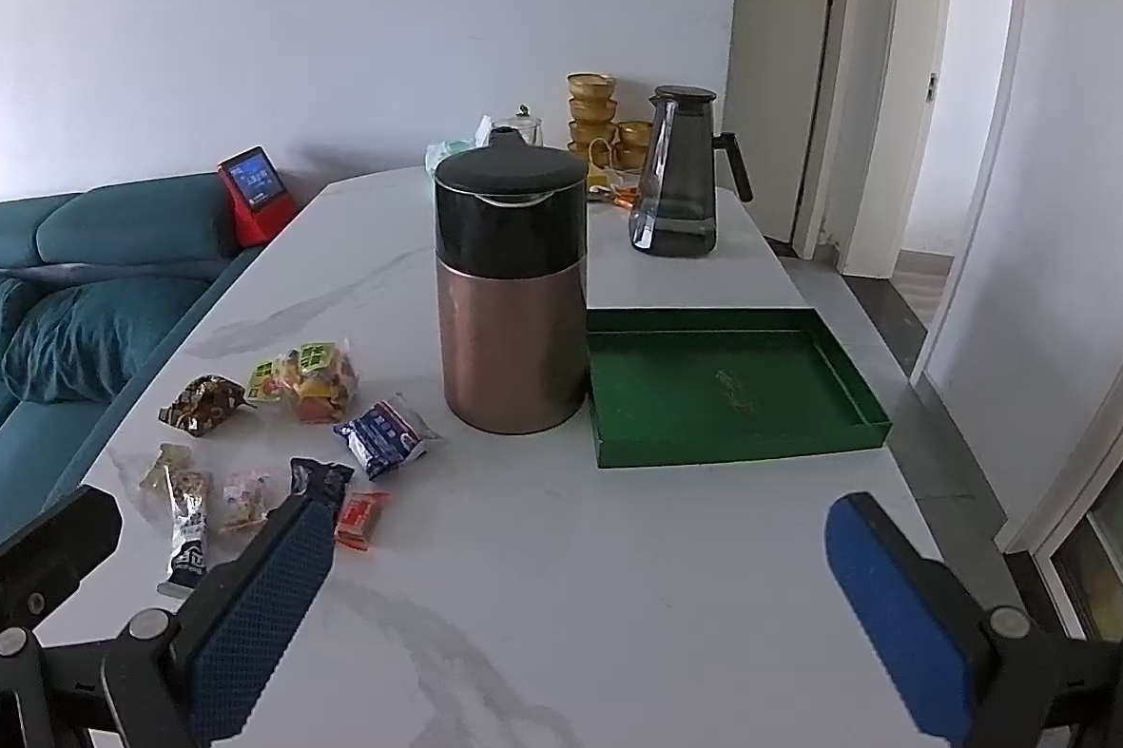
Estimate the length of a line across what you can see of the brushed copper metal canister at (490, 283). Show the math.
Actual span ~ 12.9 cm
Endpoints: (436, 284), (584, 282)
Span in pixels = sqrt((584 - 436)**2 + (284 - 282)**2) = 148 px
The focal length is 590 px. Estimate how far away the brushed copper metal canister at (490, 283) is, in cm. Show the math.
Depth = focal length * actual span / span in pixels = 590 * 12.9 / 148 = 51.4 cm
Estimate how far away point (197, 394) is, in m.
0.503
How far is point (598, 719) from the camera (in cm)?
32.0
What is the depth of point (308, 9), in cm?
106.7
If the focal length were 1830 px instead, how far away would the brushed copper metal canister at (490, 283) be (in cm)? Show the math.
Depth = focal length * actual span / span in pixels = 1830 * 12.9 / 148 = 159.5 cm
